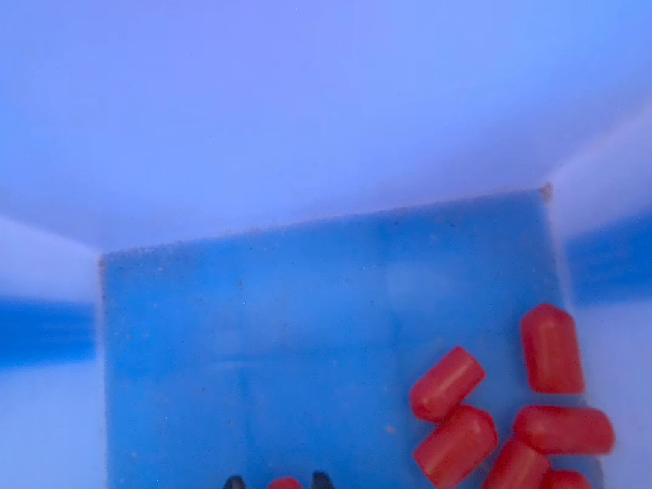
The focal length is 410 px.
Query: If I drew a straight line from pixel (x=584, y=268) to pixel (x=622, y=482), how long would it be? Report lengths in inches.
Result: 1.7 inches.
Query: So how far away from us is pixel (x=622, y=482) in this picture? Report lengths in inches.
Result: 3.7 inches.
Query: I'm wondering how far pixel (x=80, y=281) is from pixel (x=545, y=468). Report lengths in inches.
Result: 4.9 inches.
Query: Tell me the distance from the camera to pixel (x=210, y=483). Report lengths in inches.
Result: 4.1 inches.
Query: How far does the camera sit from pixel (x=545, y=468)? Report lengths in inches.
Result: 3.8 inches.
Query: How long would a straight line from pixel (x=210, y=483) to pixel (x=59, y=263) be? Report lengths in inches.
Result: 2.7 inches.
Query: I'd like the distance from the camera to pixel (x=179, y=279). Report lengths in inches.
Result: 4.6 inches.
Query: How far is pixel (x=80, y=281) from me, looking through this camera? Report lengths in inches.
Result: 4.2 inches.
